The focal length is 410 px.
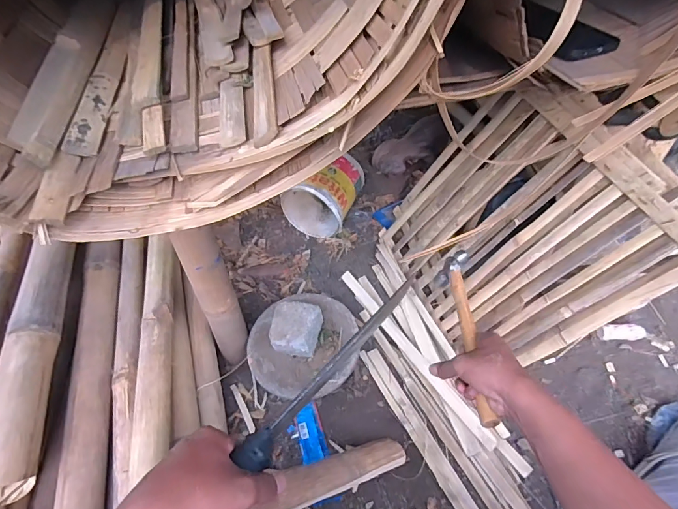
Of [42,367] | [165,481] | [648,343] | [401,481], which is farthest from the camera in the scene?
[648,343]

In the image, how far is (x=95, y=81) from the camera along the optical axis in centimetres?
46.7

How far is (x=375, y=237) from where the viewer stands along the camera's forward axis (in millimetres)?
1151

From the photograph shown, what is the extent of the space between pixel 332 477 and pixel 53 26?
0.745 m

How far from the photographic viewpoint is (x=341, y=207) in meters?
1.073

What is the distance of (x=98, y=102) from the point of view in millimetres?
442

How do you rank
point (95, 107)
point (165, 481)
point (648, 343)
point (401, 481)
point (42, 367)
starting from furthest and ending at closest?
point (648, 343), point (401, 481), point (42, 367), point (95, 107), point (165, 481)

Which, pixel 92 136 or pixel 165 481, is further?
pixel 92 136

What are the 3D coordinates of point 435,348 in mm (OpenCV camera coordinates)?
(210, 207, 904)

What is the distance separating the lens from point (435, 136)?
4.134 feet

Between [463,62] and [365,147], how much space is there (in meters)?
0.862

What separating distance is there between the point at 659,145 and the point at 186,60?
752 mm

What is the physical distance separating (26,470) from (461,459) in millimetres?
727

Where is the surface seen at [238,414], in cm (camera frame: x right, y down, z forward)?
(-21.9, 34.7, 88.6)

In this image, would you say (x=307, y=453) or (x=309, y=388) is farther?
(x=307, y=453)

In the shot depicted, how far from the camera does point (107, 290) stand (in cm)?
88.9

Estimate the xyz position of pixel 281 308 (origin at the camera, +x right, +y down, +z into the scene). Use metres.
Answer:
(-0.128, 0.119, 0.904)

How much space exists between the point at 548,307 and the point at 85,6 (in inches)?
35.56

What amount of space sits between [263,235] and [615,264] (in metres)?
0.842

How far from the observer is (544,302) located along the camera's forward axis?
76.2 cm

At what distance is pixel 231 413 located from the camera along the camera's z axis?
0.885m

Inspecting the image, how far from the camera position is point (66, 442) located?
68.5 centimetres

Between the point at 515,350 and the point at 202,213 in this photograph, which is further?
the point at 515,350
